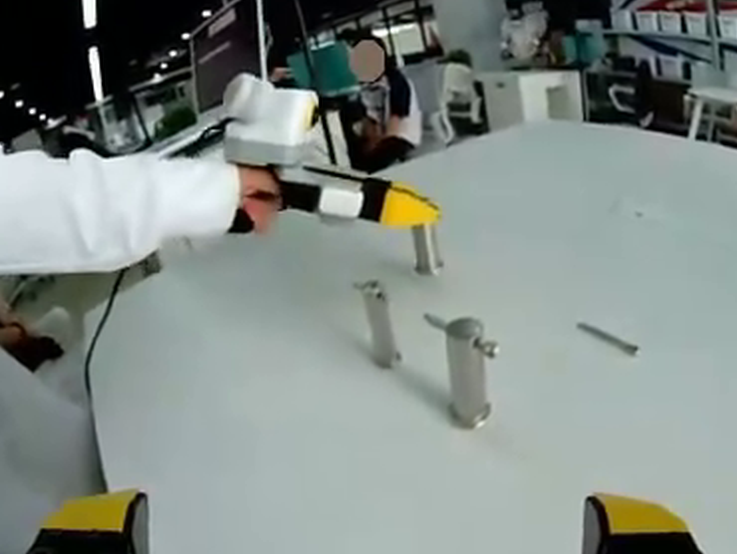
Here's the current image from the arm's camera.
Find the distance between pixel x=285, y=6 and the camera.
69.1 inches.
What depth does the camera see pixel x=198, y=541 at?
7.4 inches.
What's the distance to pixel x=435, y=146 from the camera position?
107.4 inches.
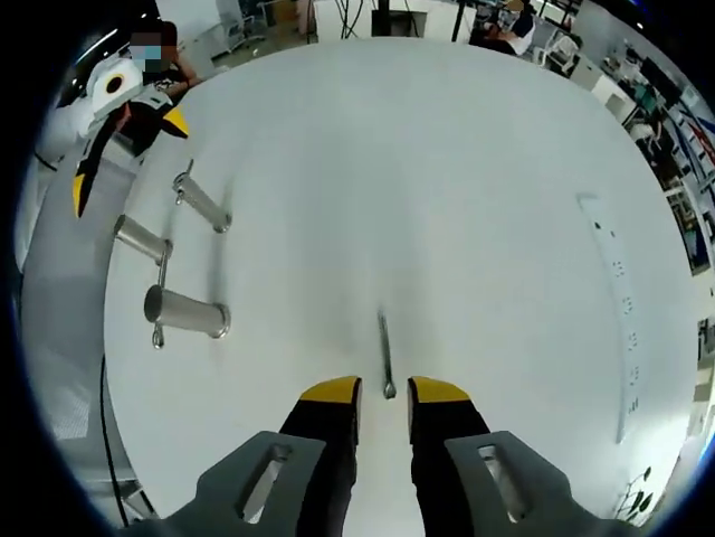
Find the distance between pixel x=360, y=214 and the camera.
6.3 inches.
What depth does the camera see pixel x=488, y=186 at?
6.7 inches.
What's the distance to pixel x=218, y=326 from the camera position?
5.2 inches.
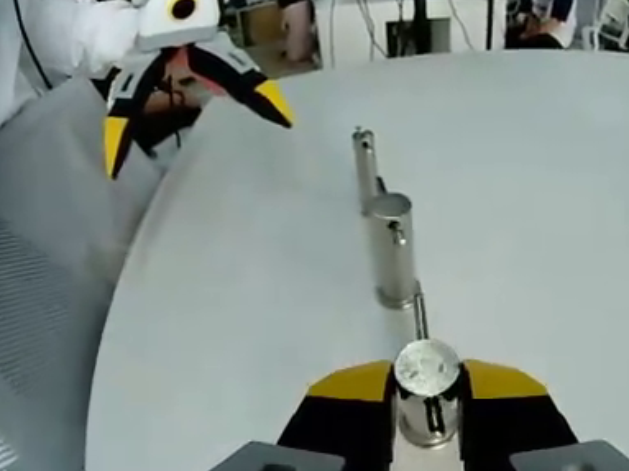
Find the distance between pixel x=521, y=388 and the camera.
3.1 inches.
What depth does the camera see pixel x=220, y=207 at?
12.0 inches.
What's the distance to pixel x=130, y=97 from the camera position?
9.5 inches.
